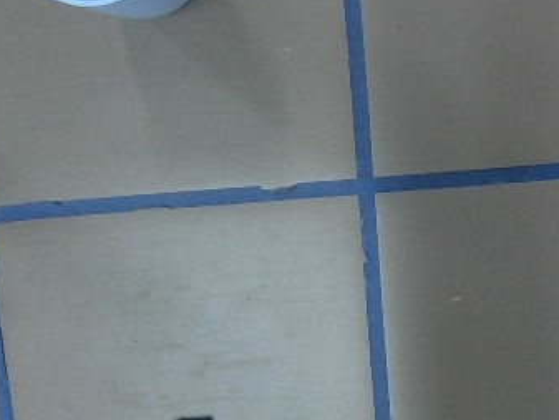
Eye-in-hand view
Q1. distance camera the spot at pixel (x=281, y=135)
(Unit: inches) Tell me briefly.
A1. Looks like 18.6 in.

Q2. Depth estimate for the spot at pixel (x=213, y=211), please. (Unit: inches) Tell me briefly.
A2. 19.1 in.

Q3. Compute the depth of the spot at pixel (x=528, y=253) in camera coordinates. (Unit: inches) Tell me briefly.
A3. About 18.0 in from the camera.

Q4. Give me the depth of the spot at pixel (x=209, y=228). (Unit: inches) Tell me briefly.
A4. Somewhere near 19.1 in.

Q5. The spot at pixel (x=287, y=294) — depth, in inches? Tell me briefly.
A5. About 19.0 in.

